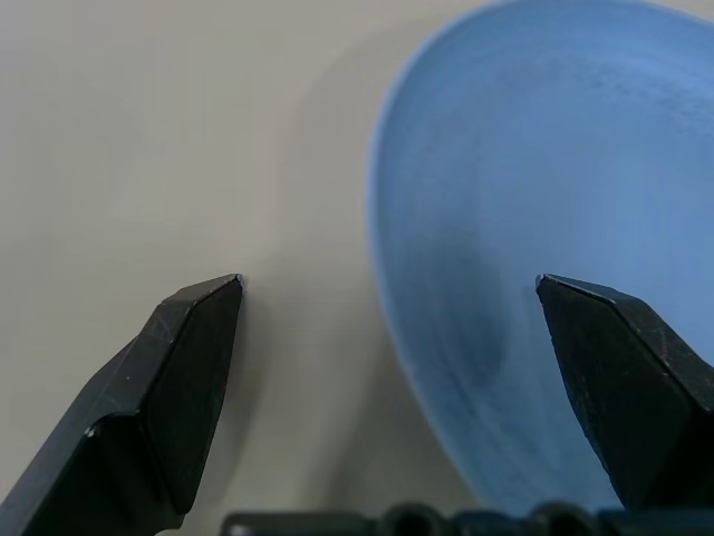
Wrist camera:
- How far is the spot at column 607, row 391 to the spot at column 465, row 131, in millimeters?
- 79 mm
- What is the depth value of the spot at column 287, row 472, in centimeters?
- 8.9 cm
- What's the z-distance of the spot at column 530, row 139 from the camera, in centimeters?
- 13.0 cm
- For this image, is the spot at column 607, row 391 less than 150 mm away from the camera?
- yep
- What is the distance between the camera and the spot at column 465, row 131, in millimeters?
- 124 mm
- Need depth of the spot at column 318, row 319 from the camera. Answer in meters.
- 0.103 m
